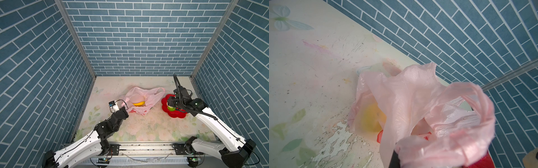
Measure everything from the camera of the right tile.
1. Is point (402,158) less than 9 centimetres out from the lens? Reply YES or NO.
YES
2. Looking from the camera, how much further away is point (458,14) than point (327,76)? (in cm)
16.6 centimetres
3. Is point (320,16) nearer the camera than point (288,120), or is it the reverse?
point (288,120)
